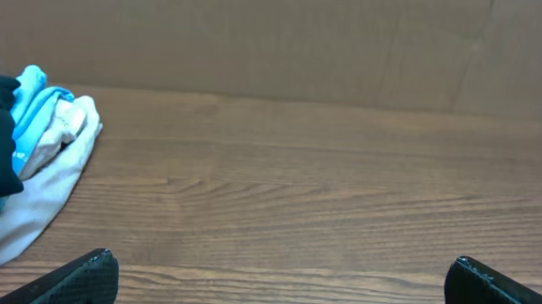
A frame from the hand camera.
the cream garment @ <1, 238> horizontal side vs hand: Left.
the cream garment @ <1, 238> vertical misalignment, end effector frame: Down 109 mm.
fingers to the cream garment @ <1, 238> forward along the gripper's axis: 137 mm.
